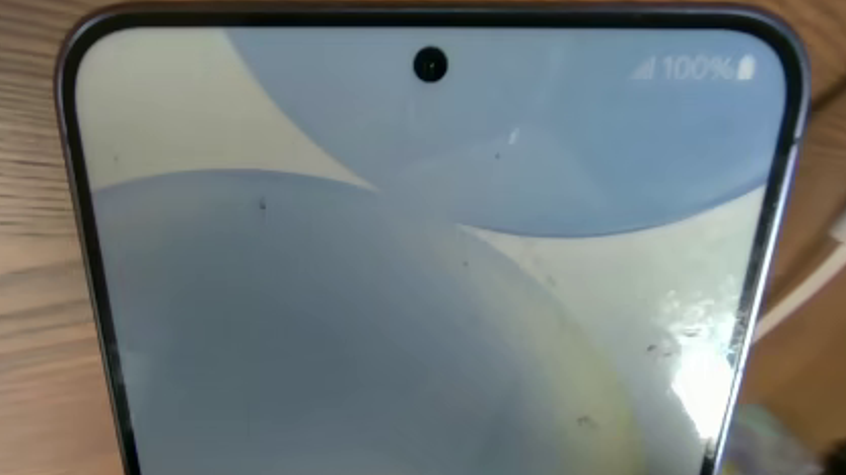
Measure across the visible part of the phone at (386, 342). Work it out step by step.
Physical size ≈ 7.3 cm
Opposite edges: (102, 342), (745, 342)
Size in the image = 745 − 102 = 643 px
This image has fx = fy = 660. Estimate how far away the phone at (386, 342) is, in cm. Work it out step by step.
Distance = focal length × physical size / size in the image = 660 × 7.3 / 643 = 7.5 cm
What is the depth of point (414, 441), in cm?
8.0
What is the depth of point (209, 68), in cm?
6.5
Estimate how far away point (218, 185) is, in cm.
6.9
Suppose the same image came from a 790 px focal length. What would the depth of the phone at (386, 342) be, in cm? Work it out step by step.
Distance = focal length × physical size / size in the image = 790 × 7.3 / 643 = 9.0 cm
